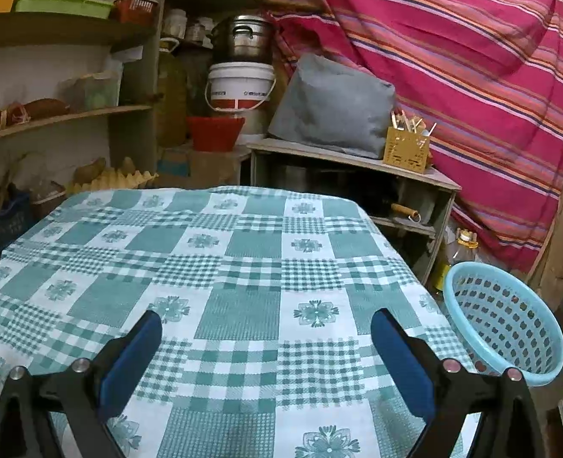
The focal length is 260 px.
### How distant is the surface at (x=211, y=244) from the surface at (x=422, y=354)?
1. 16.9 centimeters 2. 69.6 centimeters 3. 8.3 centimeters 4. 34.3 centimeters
4

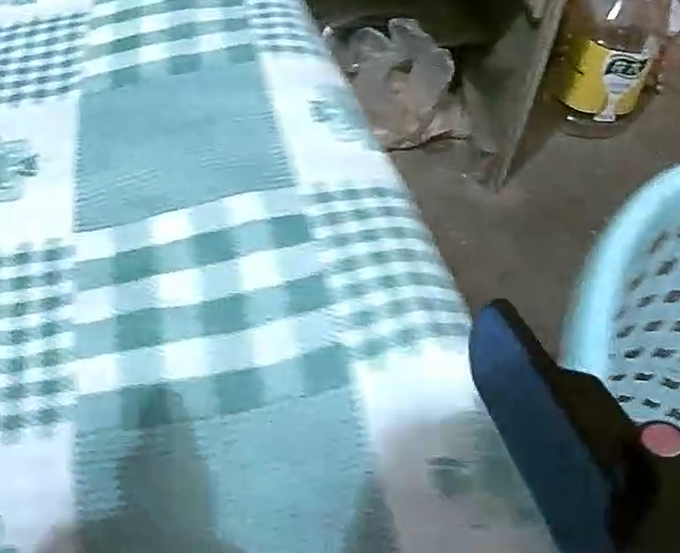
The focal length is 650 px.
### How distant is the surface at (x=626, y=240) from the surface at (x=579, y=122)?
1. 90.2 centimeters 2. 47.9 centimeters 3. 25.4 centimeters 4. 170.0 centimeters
1

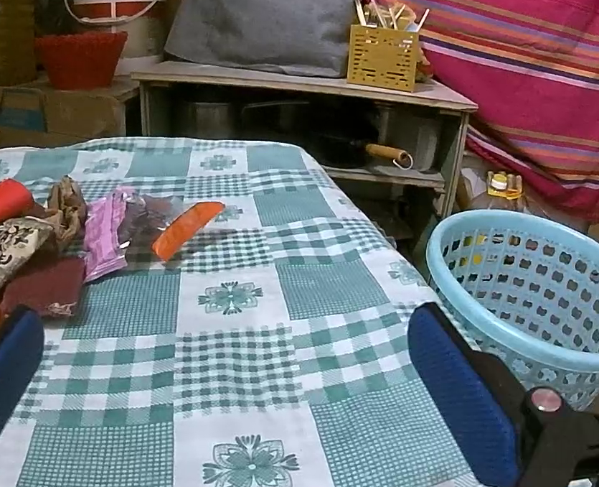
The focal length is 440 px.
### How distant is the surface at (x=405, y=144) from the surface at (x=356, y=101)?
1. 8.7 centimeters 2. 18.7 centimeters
2

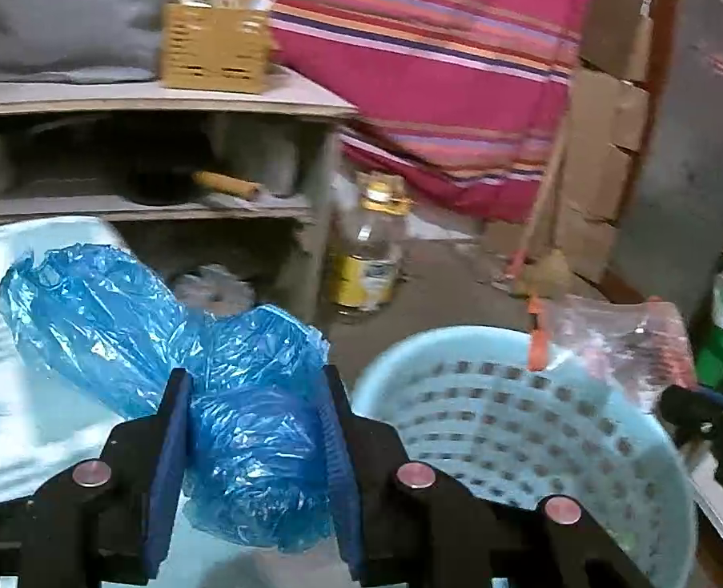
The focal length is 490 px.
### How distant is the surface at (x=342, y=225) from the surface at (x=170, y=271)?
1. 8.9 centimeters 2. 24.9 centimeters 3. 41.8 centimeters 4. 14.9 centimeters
3

